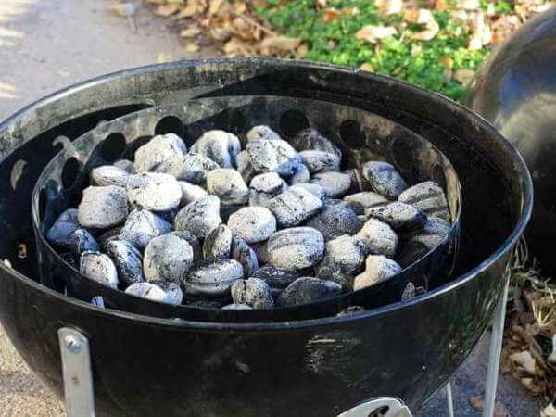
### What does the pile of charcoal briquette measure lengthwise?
349 mm

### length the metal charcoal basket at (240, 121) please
403 mm

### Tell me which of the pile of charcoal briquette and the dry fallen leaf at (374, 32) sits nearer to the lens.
The pile of charcoal briquette

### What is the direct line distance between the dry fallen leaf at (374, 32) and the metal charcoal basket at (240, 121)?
763 mm

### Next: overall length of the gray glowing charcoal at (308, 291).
51 mm

